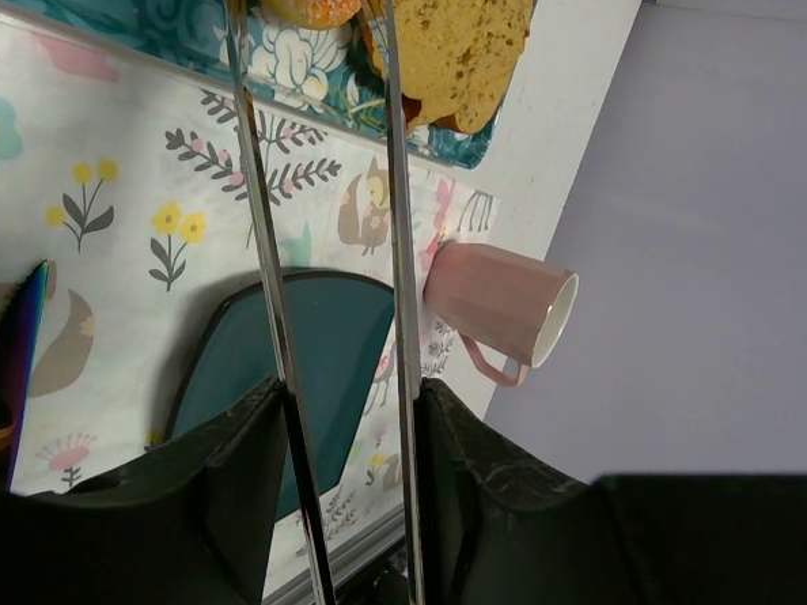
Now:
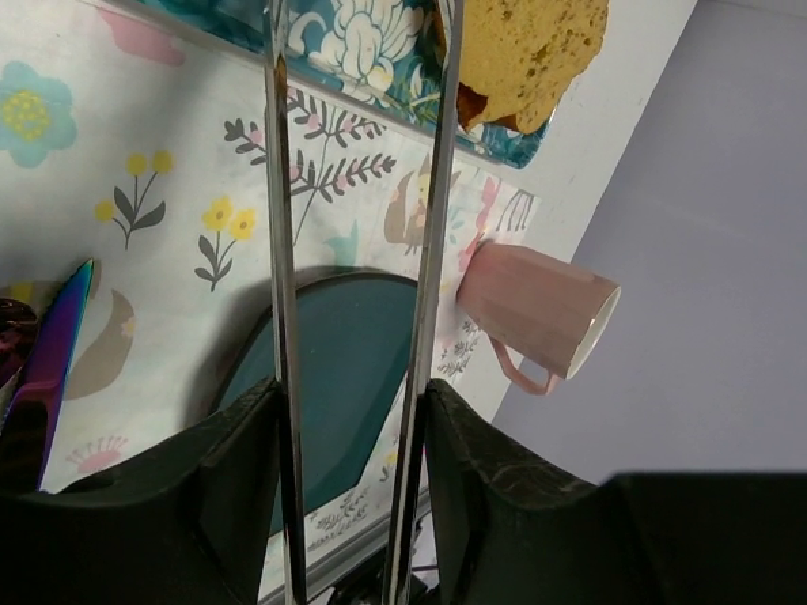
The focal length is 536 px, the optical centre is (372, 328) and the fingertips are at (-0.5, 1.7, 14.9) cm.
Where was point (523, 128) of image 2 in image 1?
[465, 129]
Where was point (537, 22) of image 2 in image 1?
[455, 28]
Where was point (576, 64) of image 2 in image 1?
[503, 63]
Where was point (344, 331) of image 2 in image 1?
[304, 328]
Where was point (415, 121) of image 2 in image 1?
[352, 126]
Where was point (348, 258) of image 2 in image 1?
[303, 259]
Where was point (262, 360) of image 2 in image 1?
[216, 359]
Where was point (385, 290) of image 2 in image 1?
[344, 288]
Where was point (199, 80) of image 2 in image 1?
[137, 95]
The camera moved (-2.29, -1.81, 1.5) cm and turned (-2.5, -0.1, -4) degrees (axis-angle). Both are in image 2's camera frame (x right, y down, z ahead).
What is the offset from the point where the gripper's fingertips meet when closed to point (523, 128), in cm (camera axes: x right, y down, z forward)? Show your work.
Same point in image 1: (465, 129)
Lens distortion: small
Corrected for the turn = (465, 129) rotated by (2.5, 0.1, 4) degrees = (482, 109)
Disparity in x = 482 - 523 = -41 px
Pixels from centre = 482 - 372 = 110 px
Depth = (focal length * move right - pixels from centre * move ahead) / disparity = (536 * (-2.29) - 110 * 1.5) / (-41) = (-1227.44 - 165) / (-41) = -1392.44 / (-41) = 34.0 cm
Right of the camera: about 9.7 cm
Down from the camera: about -12.9 cm
Offset = (right, down, depth) - fingertips = (9.7, -12.9, 34.0) - (-0.5, 1.7, 14.9) = (10.2, -14.6, 19.1) cm
Between the fingers? no
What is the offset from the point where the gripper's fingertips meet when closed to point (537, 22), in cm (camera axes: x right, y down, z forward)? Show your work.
Same point in image 1: (455, 28)
Lens distortion: small
Corrected for the turn = (455, 28) rotated by (2.5, 0.1, 4) degrees = (480, 3)
Disparity in x = 480 - 537 = -57 px
Pixels from centre = 480 - 372 = 108 px
Depth = (focal length * move right - pixels from centre * move ahead) / disparity = (536 * (-2.29) - 108 * 1.5) / (-57) = (-1227.44 - 162) / (-57) = -1389.44 / (-57) = 24.4 cm
Right of the camera: about 7.6 cm
Down from the camera: about -14.1 cm
Offset = (right, down, depth) - fingertips = (7.6, -14.1, 24.4) - (-0.5, 1.7, 14.9) = (8.1, -15.8, 9.5) cm
Between the fingers? no
